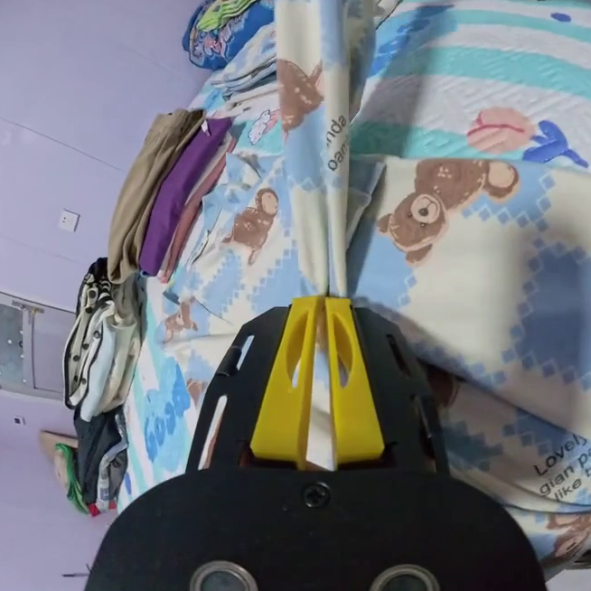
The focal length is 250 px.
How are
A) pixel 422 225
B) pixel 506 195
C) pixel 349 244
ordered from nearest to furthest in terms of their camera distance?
pixel 506 195 < pixel 422 225 < pixel 349 244

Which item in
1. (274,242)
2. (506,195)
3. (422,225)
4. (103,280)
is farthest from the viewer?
(103,280)

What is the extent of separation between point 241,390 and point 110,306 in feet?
1.53

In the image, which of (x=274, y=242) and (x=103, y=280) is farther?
(x=103, y=280)

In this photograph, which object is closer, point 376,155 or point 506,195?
point 506,195

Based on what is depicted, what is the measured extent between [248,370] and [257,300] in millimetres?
115

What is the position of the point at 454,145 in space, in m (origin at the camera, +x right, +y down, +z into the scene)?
(0.098, -0.097, 0.125)

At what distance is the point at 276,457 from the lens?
2.38 inches

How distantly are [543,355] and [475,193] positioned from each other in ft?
0.28

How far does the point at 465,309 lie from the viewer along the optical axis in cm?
10.0

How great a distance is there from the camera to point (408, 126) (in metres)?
0.15

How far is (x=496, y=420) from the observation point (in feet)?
0.26

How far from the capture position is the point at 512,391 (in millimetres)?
76

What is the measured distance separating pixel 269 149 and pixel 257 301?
0.21 m

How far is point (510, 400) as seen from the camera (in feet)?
0.25

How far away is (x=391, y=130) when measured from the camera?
0.526ft

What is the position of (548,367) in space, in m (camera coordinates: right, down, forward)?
(0.101, 0.029, 0.068)

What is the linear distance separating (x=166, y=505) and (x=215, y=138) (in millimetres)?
429

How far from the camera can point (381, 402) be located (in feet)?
0.23

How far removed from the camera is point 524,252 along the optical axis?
82 millimetres

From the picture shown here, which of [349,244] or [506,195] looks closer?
[506,195]

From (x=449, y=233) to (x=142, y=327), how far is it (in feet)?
1.75

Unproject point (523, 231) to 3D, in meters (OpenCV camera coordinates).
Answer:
(0.102, -0.030, 0.083)
